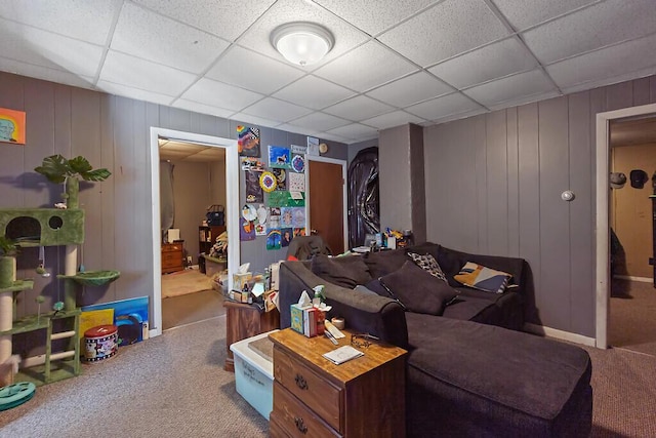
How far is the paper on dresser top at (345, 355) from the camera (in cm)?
138.3
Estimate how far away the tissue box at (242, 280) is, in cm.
252.7
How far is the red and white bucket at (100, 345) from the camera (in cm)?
255.5
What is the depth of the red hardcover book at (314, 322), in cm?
161.5
